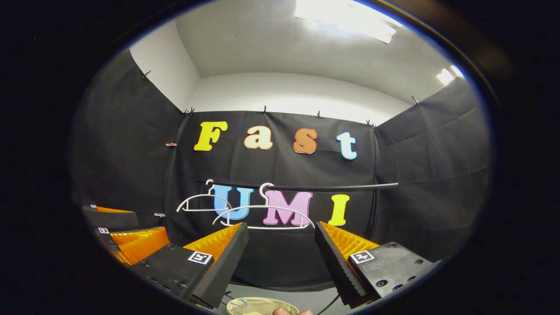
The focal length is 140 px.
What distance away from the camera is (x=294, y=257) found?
0.876m

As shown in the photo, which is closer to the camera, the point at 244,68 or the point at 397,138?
the point at 397,138

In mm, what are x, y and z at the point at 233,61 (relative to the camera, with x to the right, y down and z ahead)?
(-746, -1793, 1572)

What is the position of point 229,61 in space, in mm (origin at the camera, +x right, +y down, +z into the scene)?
(-825, -1799, 1555)

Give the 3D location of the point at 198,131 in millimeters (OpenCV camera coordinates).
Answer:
(-748, -304, 1083)

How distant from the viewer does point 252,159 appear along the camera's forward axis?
106.4cm

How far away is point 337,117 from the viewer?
1.282m

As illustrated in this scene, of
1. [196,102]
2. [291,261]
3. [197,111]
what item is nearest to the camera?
[291,261]

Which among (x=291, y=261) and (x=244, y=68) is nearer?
(x=291, y=261)

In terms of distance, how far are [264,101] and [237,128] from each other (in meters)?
0.734

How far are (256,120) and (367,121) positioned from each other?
1.181 meters

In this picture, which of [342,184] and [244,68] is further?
[244,68]

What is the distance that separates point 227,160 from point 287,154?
48.0cm

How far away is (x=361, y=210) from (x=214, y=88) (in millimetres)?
2452

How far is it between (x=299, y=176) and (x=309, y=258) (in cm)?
81.3

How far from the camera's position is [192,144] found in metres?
1.047

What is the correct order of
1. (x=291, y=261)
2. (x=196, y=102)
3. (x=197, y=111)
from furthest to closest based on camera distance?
1. (x=196, y=102)
2. (x=197, y=111)
3. (x=291, y=261)

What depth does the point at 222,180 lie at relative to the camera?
99.2cm

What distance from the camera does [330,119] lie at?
1.234 m

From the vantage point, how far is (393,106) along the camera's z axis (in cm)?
174.7

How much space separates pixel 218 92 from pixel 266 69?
0.910m

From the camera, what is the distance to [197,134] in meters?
1.074

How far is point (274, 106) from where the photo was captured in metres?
1.386
